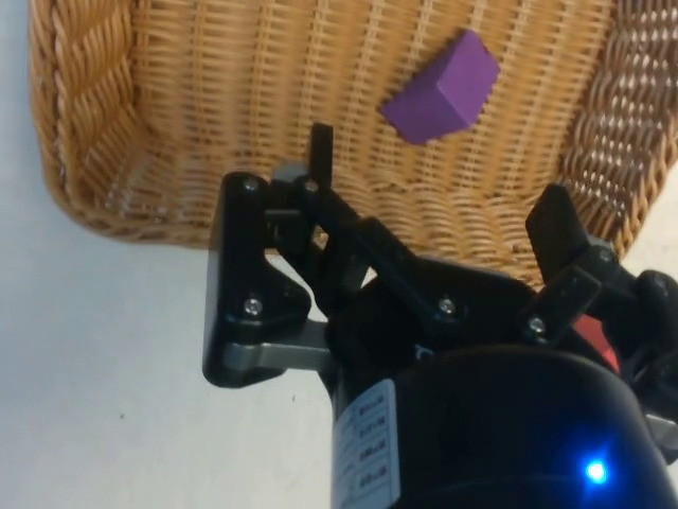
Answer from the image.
the block @ <443, 88> max extent:
0.059 metres
